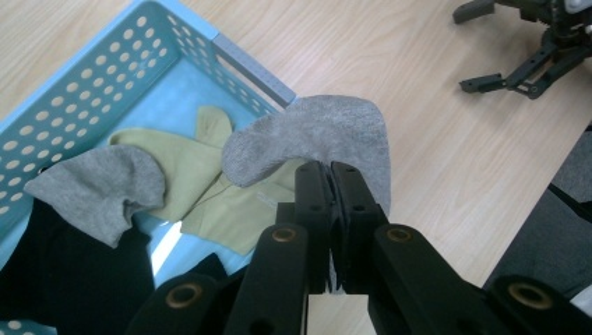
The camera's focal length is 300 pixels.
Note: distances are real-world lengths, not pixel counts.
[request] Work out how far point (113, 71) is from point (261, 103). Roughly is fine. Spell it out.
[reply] thirteen centimetres
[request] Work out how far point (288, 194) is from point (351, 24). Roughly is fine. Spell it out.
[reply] twenty-one centimetres
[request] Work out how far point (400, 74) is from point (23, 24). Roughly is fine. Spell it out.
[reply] thirty-nine centimetres
